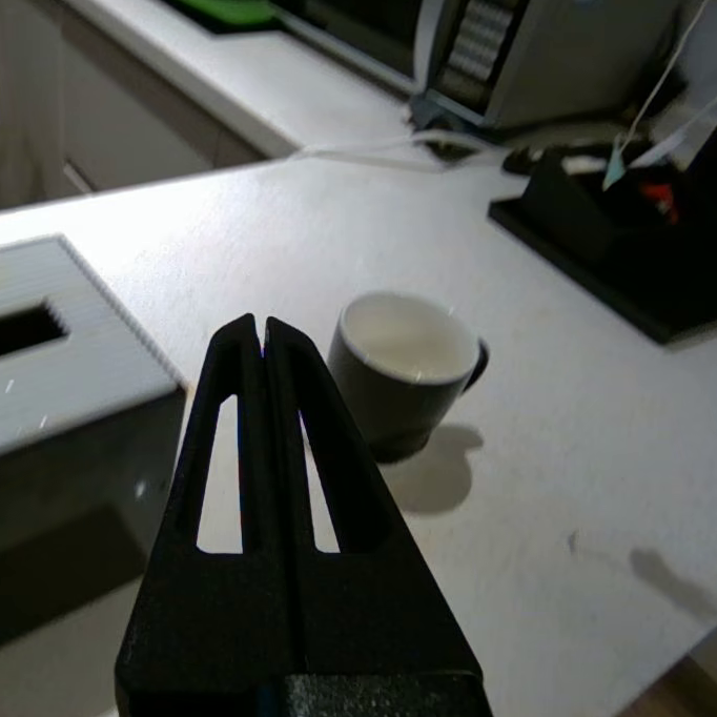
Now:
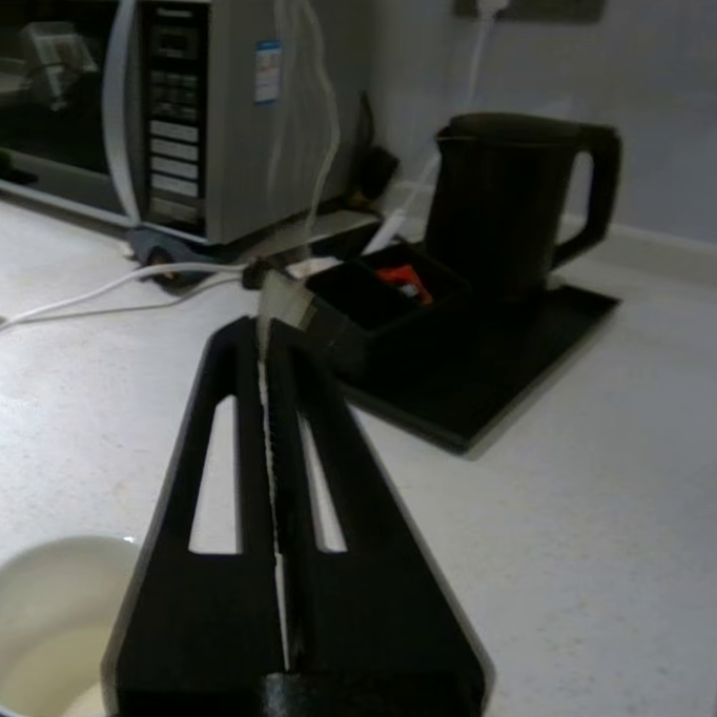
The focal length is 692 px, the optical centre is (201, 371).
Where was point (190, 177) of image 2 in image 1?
[488, 61]
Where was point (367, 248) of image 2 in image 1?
[635, 162]
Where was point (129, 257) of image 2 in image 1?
[407, 119]
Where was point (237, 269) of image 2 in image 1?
[501, 152]
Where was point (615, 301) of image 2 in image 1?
out of view
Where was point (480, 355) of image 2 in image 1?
[705, 278]
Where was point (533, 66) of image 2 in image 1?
out of view
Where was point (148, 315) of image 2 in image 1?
[418, 174]
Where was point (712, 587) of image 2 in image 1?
out of view
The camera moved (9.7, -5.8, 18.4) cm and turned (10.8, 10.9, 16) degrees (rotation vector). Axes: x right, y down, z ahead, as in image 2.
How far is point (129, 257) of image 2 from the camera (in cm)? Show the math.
In image 1: (407, 119)
Lens distortion: small
With the camera's turn undone = (407, 119) rotated by (-10.8, -10.9, -16) degrees = (211, 237)
Shift in x = 211 - 129 = 82 px
Pixels from centre = 211 - 201 = 10 px
Depth = (focal length × move right - pixels from centre × move ahead) / shift = (692 × 9.7 - 10 × 18.4) / 82 = (6712.4 - 184) / 82 = 6528.4 / 82 = 79.6 cm
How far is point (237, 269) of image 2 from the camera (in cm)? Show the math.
In image 1: (501, 152)
Lens distortion: small
With the camera's turn undone = (501, 152) rotated by (-10.8, -10.9, -16) degrees = (300, 246)
Shift in x = 300 - 237 = 63 px
Pixels from centre = 300 - 201 = 99 px
Depth = (focal length × move right - pixels from centre × move ahead) / shift = (692 × 9.7 - 99 × 18.4) / 63 = (6712.4 - 1821.6) / 63 = 4890.8 / 63 = 77.6 cm
